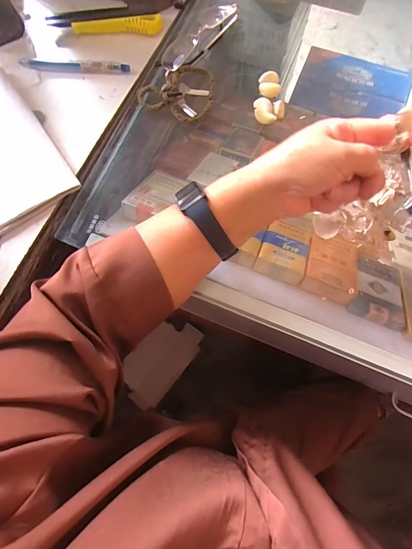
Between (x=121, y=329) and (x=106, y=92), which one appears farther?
(x=106, y=92)

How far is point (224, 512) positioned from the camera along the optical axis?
0.187 m

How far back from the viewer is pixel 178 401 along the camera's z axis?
3.513ft

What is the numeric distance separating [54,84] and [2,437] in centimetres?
38.8

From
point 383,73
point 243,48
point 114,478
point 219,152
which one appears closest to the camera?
point 114,478

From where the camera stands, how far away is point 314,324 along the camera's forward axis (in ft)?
0.981

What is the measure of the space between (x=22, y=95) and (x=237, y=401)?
1040 mm

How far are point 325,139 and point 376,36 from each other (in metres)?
1.829

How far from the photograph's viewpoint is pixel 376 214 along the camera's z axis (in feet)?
0.999

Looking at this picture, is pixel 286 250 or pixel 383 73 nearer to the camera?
pixel 286 250

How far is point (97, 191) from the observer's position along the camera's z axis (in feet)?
1.071

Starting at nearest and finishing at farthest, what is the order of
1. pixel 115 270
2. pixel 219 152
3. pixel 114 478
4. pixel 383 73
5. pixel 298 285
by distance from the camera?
1. pixel 114 478
2. pixel 115 270
3. pixel 298 285
4. pixel 219 152
5. pixel 383 73

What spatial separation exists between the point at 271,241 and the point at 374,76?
0.746 meters

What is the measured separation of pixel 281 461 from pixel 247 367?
848 millimetres

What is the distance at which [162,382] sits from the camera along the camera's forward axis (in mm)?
1100

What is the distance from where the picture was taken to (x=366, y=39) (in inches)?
58.64

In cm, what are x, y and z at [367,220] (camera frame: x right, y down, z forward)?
(16.7, -5.6, 30.5)

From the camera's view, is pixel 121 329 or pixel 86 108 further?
pixel 86 108

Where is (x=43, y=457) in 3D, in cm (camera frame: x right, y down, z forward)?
(-8.8, 9.9, 15.9)

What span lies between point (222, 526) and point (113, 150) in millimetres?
357

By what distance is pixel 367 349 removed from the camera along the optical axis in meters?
0.290

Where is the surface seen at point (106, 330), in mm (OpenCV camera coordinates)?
(-81, 46, 240)

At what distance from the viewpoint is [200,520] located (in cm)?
17.1
